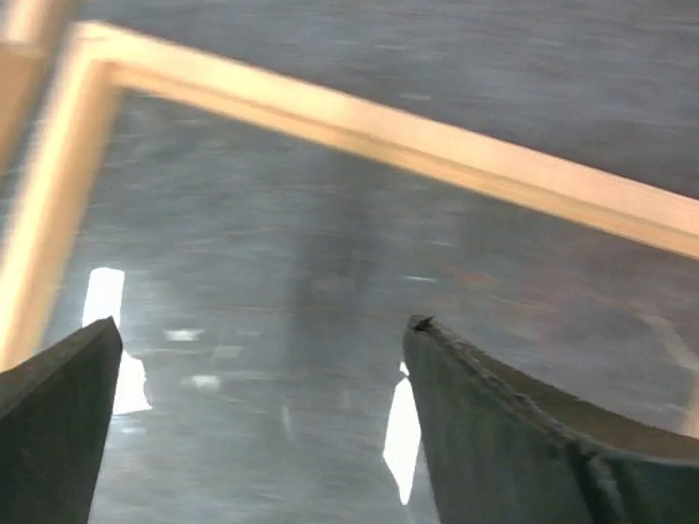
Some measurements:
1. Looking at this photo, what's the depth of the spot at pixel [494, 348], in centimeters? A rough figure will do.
28 cm.
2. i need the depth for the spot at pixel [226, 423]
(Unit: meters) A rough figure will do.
0.27 m.
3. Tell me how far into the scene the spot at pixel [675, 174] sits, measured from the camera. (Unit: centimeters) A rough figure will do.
28 cm.
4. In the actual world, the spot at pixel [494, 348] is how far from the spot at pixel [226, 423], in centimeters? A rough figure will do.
13 cm.
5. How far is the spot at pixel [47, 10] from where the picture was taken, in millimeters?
266 mm.
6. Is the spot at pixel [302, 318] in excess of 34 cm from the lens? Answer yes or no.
No.
